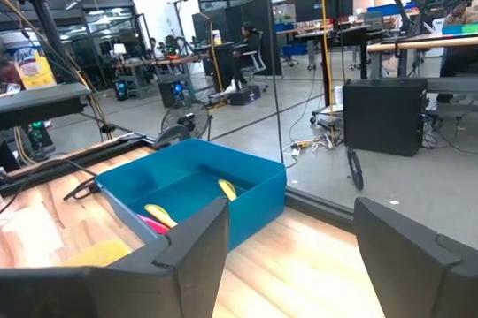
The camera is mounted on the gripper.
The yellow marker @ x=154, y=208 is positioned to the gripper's left.
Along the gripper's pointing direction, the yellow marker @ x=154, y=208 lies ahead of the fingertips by two hundred eighty-one millimetres.
